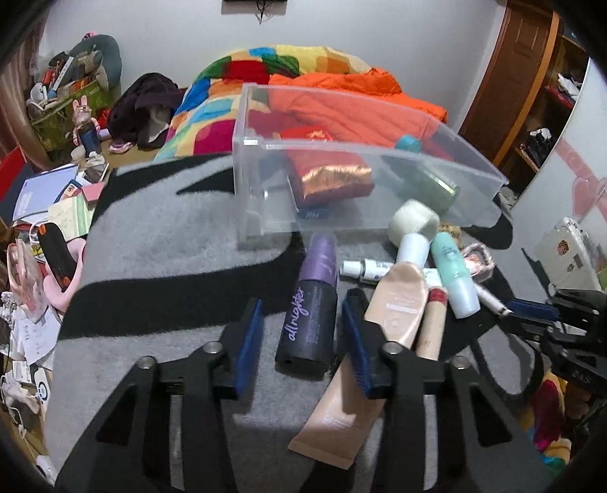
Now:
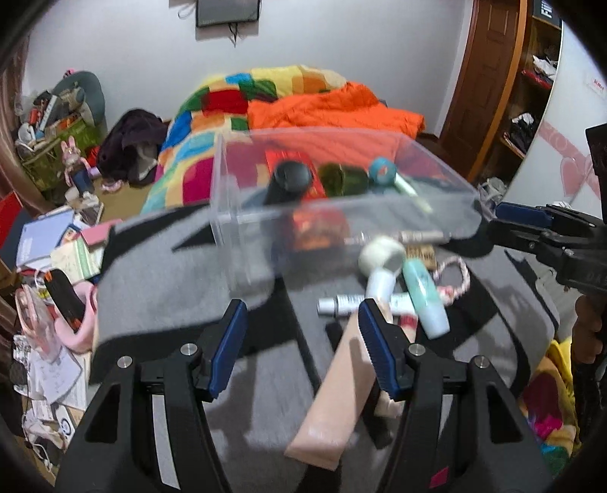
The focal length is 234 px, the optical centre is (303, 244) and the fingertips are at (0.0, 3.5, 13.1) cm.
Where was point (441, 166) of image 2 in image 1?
[468, 149]
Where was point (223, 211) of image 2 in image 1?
[249, 137]
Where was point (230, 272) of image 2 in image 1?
[241, 217]
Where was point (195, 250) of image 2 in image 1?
[203, 194]
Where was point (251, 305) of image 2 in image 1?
[261, 258]
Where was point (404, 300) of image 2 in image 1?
[432, 276]
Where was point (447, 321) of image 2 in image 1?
[478, 301]
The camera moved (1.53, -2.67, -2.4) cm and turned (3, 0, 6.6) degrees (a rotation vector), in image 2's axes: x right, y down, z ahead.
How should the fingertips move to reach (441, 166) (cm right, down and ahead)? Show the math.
Match in image 1: (468, 149)
Lens distortion: too large to triangulate
Depth ≈ 23.9 cm
Right of the camera ≈ 16.8 cm
Down from the camera ≈ -9.6 cm
Offset = (right, down, depth) − fingertips = (16.8, -9.6, 23.9) − (0.0, 3.5, 13.1) = (16.8, -13.1, 10.8) cm
If I closed now, would that point be between the fingertips? no
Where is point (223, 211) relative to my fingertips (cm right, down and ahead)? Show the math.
Match in image 1: (249, 137)
Lens distortion: too large to triangulate
Depth ≈ 13.8 cm
Right of the camera ≈ -5.0 cm
Down from the camera ≈ -2.1 cm
Offset = (right, down, depth) − fingertips = (-5.0, -2.1, 13.8) − (0.0, 3.5, 13.1) = (-5.0, -5.6, 0.7) cm
If I closed now, would that point be between the fingertips? no
